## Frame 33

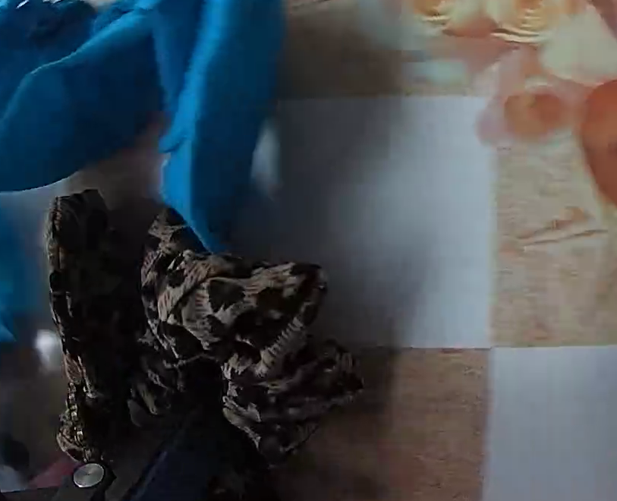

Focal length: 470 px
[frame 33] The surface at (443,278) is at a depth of 11.9 centimeters.
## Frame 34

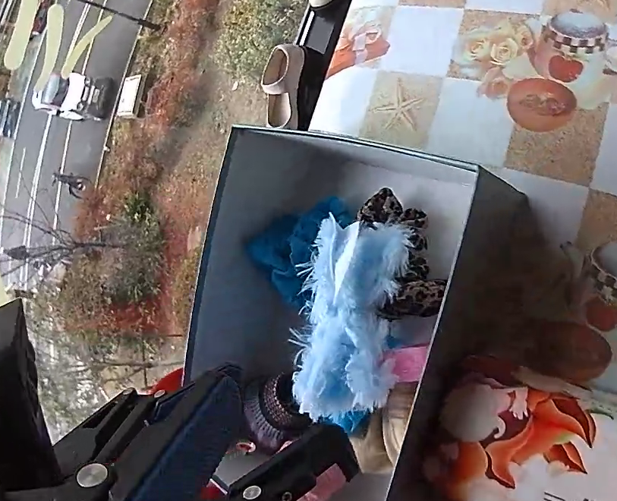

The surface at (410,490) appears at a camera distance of 27.6 centimeters.
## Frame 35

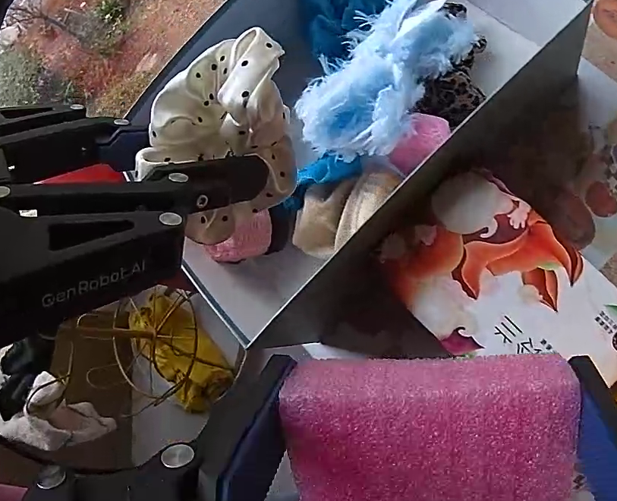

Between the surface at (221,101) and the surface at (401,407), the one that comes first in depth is the surface at (401,407).
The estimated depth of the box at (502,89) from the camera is 21.8 centimeters.
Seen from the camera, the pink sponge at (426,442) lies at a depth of 9.4 centimeters.
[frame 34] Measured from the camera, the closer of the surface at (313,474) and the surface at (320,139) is the surface at (313,474).
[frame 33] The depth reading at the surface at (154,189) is 14.0 centimeters.
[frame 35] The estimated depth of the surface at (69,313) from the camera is 11.2 centimeters.
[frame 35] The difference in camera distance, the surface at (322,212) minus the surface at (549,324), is 8.5 centimeters.
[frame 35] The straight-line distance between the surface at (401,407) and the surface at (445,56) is 24.0 centimeters.
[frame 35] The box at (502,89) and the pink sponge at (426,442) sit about 19.2 centimeters from each other.
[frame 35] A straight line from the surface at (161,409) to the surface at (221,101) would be 108.9 centimeters long.
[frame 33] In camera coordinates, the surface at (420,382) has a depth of 12.2 centimeters.
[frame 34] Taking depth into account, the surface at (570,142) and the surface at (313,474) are 26.0 centimeters apart.
